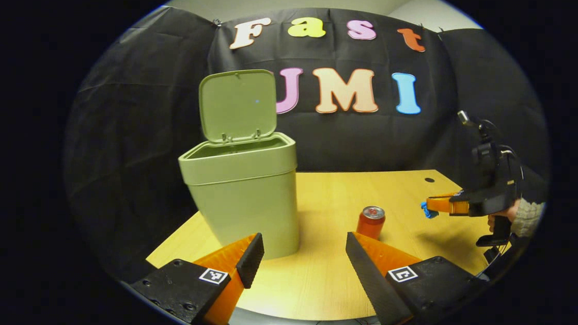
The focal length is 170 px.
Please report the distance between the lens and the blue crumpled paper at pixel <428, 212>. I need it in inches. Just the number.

9.0

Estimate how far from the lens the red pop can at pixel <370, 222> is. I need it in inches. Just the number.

11.4

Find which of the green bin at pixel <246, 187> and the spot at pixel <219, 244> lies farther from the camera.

spot at pixel <219, 244>

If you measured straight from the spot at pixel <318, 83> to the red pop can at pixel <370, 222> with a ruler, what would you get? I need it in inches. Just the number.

30.6

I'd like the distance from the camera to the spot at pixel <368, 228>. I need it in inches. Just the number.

11.6

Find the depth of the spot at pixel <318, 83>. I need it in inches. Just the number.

29.9

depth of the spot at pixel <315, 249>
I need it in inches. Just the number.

13.4

